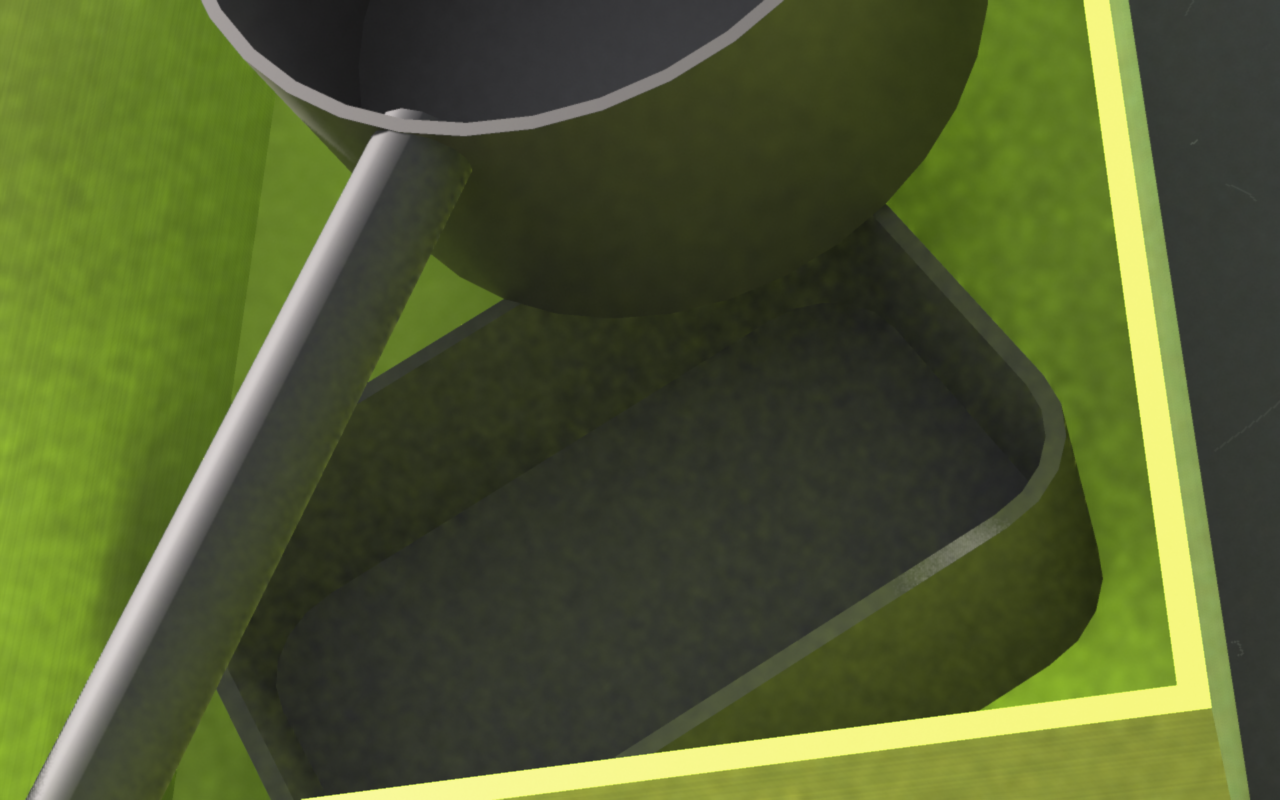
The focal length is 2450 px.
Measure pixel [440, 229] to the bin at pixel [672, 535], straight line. Approximately 130mm.
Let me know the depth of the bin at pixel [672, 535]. Approximately 603mm.
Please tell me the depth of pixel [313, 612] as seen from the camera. Approximately 621mm.
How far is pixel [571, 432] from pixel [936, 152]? Approximately 126mm.
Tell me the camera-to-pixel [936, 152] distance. Approximately 658mm.
